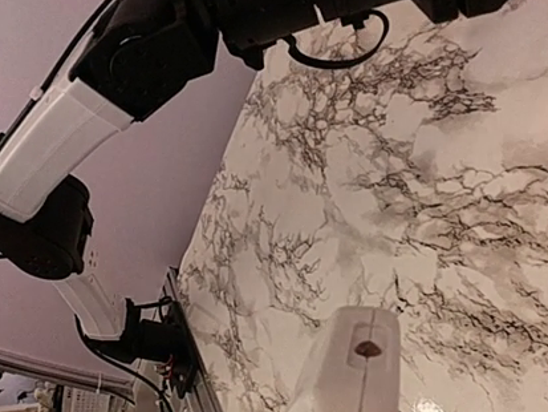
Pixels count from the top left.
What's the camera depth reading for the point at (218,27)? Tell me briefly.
Approximately 23.8 cm.
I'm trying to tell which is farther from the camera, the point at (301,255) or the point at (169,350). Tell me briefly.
The point at (169,350) is deeper.
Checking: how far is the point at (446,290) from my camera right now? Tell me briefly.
Looks like 26.6 cm.
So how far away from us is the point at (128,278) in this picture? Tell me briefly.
84.9 cm from the camera.
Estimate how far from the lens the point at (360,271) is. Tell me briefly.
35.2 cm, roughly.
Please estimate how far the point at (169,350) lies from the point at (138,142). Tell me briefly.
I get 36.2 cm.
